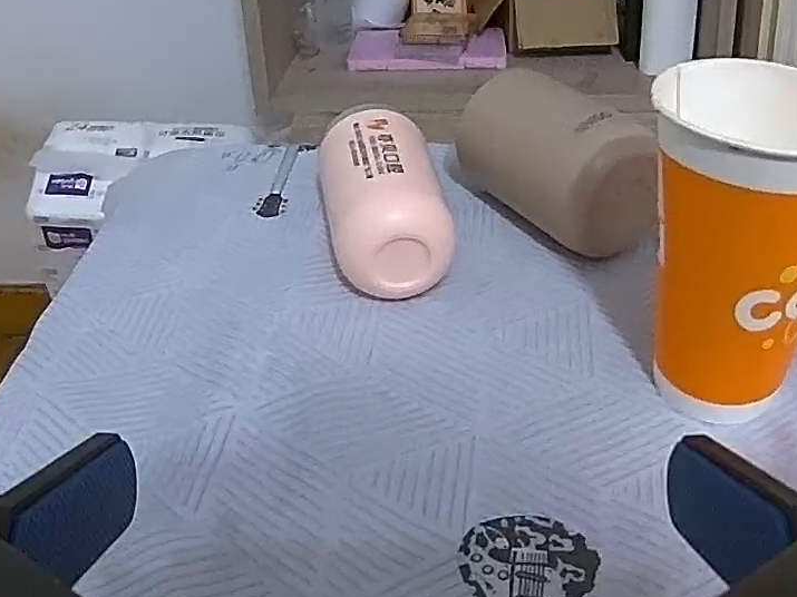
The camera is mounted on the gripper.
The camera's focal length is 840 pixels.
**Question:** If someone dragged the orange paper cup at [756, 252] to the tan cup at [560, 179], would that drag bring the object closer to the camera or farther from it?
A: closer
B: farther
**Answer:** B

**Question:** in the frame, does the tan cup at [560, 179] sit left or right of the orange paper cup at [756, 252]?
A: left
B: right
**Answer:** A

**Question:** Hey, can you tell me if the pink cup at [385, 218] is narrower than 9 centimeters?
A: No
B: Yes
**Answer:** B

